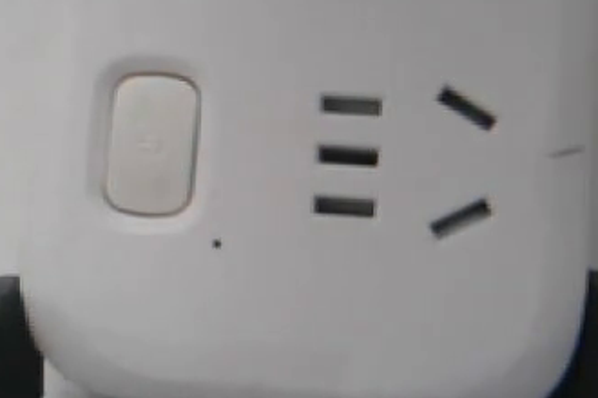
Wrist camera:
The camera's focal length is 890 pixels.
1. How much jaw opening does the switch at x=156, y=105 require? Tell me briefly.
The real width of the switch at x=156, y=105 is roughly 11 mm.
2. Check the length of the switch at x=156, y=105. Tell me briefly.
The object referred to as the switch at x=156, y=105 is roughly 18 mm long.
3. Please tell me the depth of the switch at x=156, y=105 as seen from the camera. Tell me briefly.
From where the picture was taken, the switch at x=156, y=105 is about 113 mm away.
